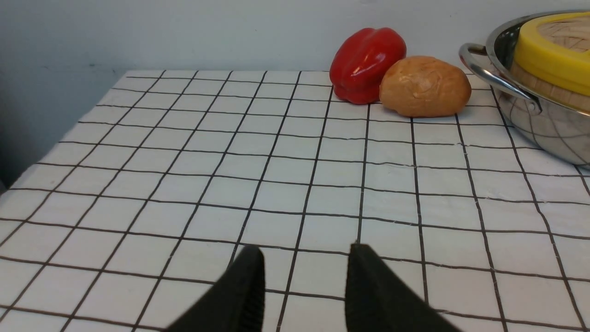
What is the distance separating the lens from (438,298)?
0.285m

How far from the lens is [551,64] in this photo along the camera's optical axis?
1.198 feet

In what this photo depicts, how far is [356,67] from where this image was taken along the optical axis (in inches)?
18.34

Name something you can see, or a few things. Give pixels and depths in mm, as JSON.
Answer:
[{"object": "pot", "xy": [544, 125], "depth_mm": 382}]

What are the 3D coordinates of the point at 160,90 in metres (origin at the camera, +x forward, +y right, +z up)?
(0.540, -0.177, 0.104)

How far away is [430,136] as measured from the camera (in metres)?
0.443

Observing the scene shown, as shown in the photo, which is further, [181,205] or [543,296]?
[181,205]

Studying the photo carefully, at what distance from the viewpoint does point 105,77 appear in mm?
613

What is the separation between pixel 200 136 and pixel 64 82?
0.311 m

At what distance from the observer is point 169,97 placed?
52.4 cm

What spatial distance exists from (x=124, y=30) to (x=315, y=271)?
446 millimetres

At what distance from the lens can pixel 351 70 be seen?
46.9 cm

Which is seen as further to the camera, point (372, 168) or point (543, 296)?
point (372, 168)

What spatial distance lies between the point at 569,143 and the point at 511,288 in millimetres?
163

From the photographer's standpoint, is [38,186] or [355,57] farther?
[355,57]

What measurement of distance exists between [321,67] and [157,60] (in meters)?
0.231

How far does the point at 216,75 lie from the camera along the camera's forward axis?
1.870 feet

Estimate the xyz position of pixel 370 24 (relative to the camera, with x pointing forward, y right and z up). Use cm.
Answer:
(53.2, 9.4, 18.7)
